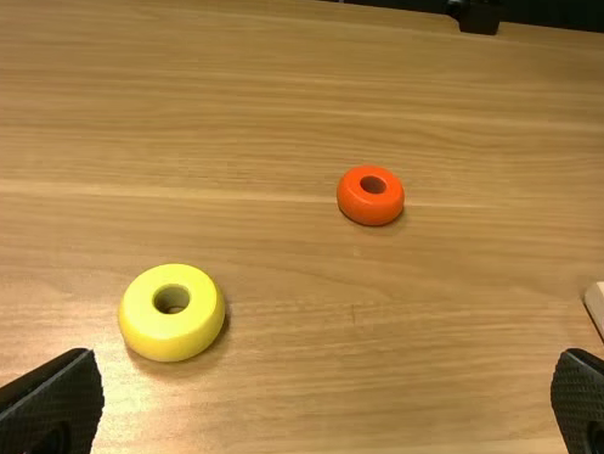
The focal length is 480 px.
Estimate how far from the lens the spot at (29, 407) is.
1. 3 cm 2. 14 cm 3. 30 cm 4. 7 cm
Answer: 4
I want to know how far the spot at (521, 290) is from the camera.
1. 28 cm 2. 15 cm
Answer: 1
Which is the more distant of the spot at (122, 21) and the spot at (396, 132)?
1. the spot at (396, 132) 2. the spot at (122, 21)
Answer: 2
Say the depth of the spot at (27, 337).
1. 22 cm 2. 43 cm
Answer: 1
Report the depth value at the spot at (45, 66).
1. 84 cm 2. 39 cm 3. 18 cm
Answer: 2
